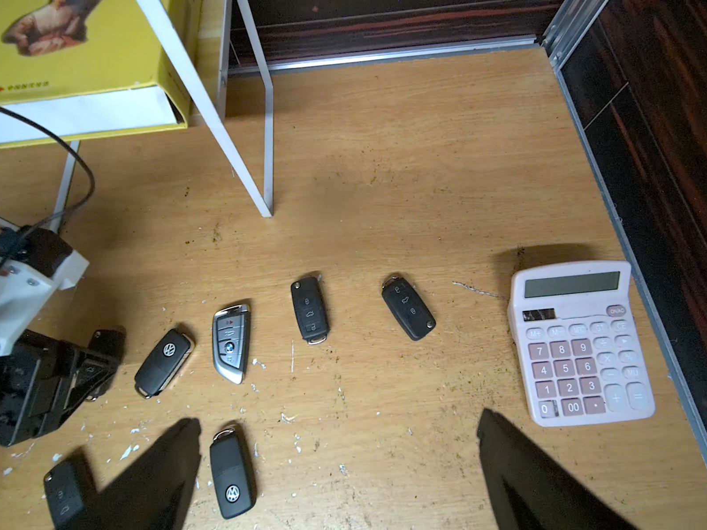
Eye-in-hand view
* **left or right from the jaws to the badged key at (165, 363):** Left
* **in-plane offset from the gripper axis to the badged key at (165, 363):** 0.181 m left, 0.143 m down
